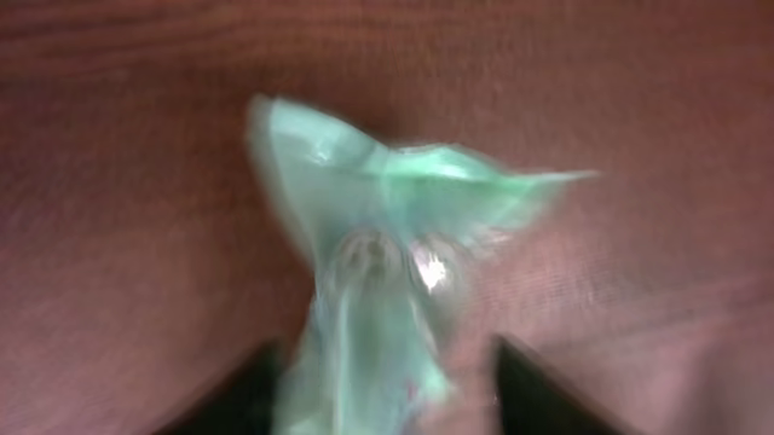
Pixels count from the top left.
Along the tool axis, the teal packet seen at 393,213 sits beyond the tool tip by 2.8 inches.
According to the wrist camera, the teal packet seen at 393,213 sits relative to the claw's center line at 0.2 inches up.
The TCP must translate sideways to align with the teal packet seen at 393,213, by 0.1 inches right.
